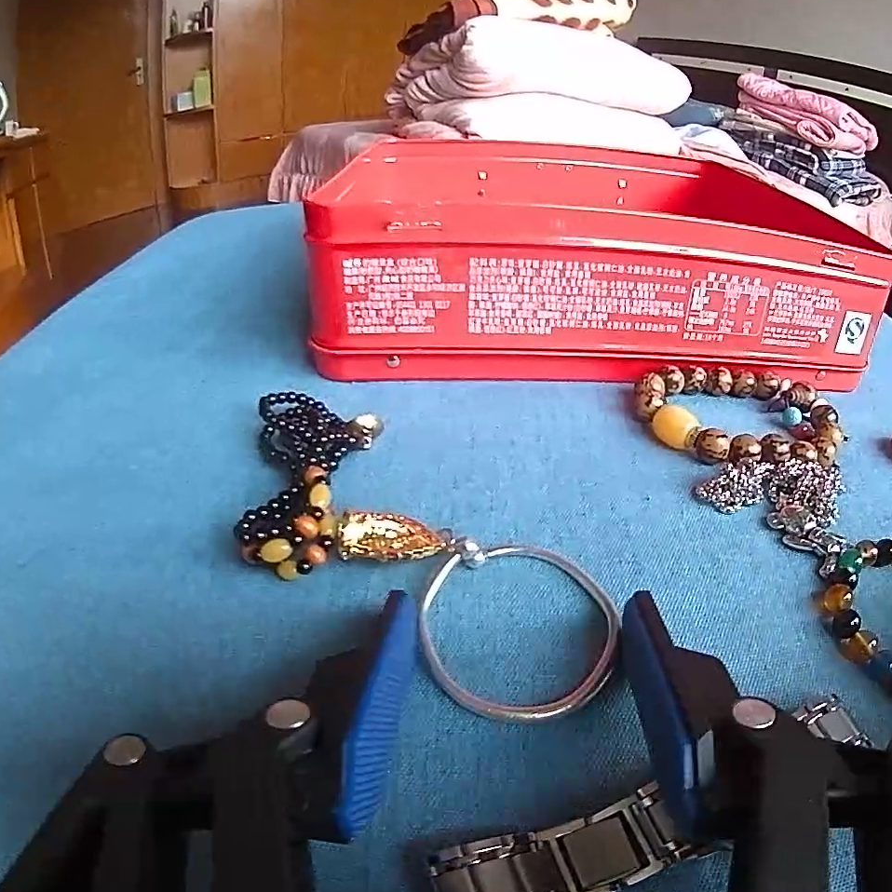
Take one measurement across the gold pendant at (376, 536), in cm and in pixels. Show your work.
Real size: about 2.9 cm
Opposite edges: (336, 533), (451, 542)
Size in the image = sqrt((451 - 336)^2 + (542 - 533)^2) = 115 px
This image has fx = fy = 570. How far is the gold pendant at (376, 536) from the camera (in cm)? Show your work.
Distance = focal length * real size / size in the image = 570 * 2.9 / 115 = 14.4 cm
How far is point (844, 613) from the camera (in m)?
0.125
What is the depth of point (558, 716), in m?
0.108
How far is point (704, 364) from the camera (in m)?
0.215
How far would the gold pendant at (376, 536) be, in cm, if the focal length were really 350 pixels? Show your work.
Distance = focal length * real size / size in the image = 350 * 2.9 / 115 = 8.8 cm
